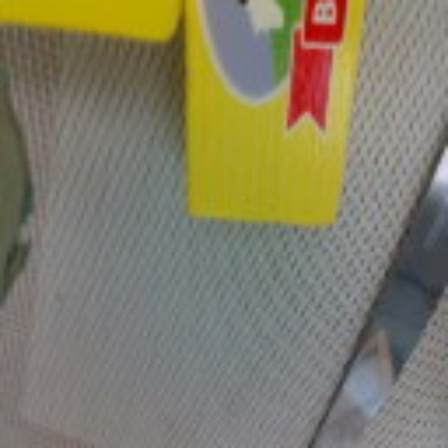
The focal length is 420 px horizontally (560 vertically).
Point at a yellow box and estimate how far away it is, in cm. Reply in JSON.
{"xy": [271, 82], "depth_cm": 8.1}
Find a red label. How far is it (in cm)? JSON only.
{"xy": [327, 22], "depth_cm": 7.9}
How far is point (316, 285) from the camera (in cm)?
11.9
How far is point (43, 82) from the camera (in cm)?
9.7
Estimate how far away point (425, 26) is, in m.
0.098
